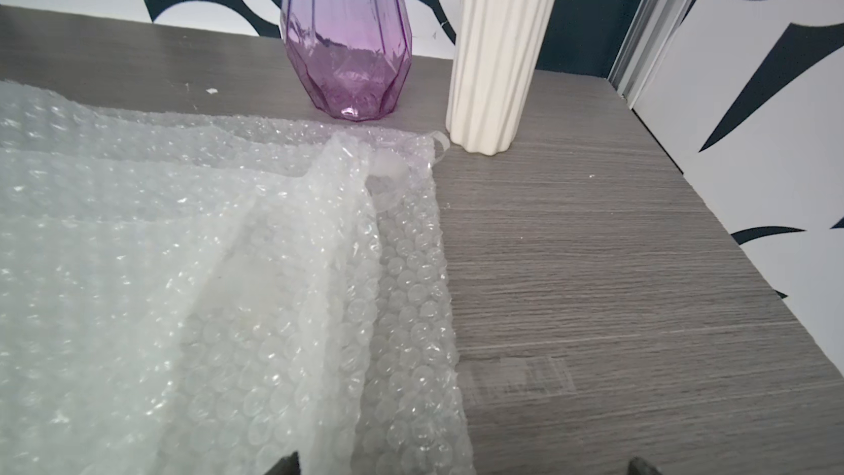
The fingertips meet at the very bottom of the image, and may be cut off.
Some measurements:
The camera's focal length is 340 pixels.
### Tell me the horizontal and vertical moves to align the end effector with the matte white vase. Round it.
1 cm to the right; 11 cm up

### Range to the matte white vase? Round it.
22 cm

